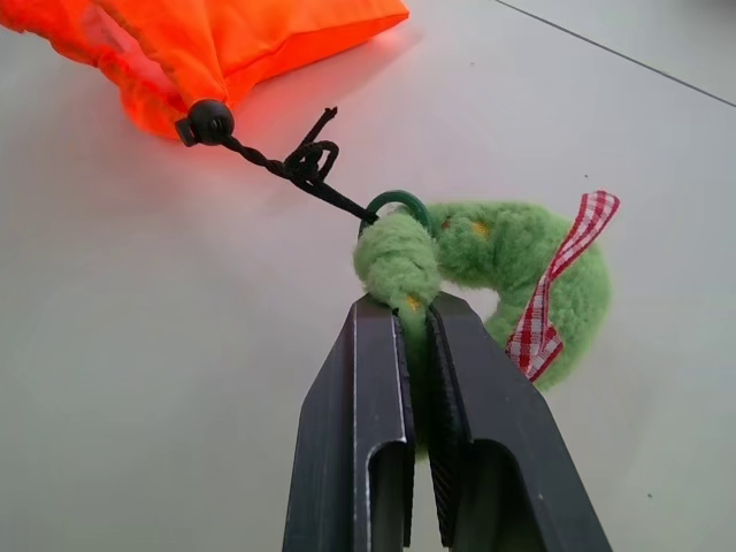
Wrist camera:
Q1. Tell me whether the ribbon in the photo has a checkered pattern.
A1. Yes, the ribbon is checkered.

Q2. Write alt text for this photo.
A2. A dark gripper holds a fuzzy green plush item tied by a black cord to bright orange fabric on a pale surface.

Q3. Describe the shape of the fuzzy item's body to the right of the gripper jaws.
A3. Curved, like a hook

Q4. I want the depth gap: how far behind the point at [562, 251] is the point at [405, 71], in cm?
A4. 15.2

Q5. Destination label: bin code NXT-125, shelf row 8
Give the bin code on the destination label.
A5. NXT-125

